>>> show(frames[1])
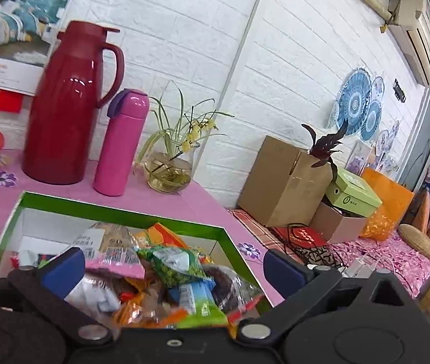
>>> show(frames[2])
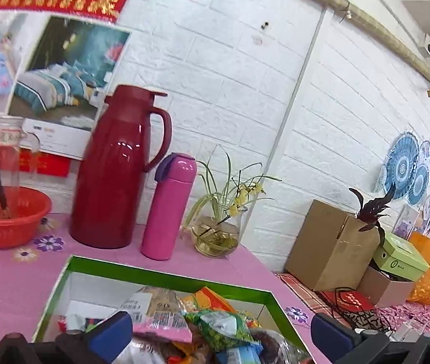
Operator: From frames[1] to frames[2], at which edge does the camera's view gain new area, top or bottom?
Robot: top
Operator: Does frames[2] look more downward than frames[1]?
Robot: no
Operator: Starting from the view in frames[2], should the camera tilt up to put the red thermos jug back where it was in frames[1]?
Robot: no
